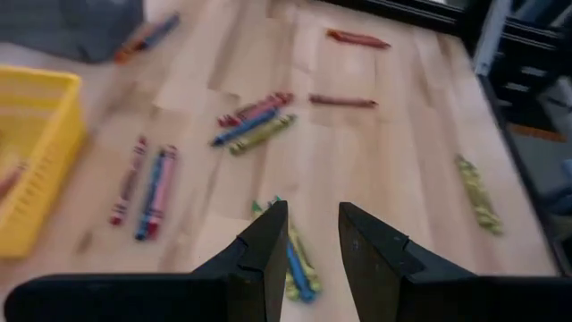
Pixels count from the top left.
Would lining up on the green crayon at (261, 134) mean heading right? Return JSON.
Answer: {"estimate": false}
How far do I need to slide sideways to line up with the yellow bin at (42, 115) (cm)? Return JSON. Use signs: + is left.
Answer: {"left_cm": 23.8}
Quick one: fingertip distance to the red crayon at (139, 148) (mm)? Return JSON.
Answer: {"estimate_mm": 229}
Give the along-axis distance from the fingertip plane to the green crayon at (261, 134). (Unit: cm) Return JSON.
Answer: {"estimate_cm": 21.1}
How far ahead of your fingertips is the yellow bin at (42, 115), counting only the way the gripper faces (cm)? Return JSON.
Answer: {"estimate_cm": 16.7}
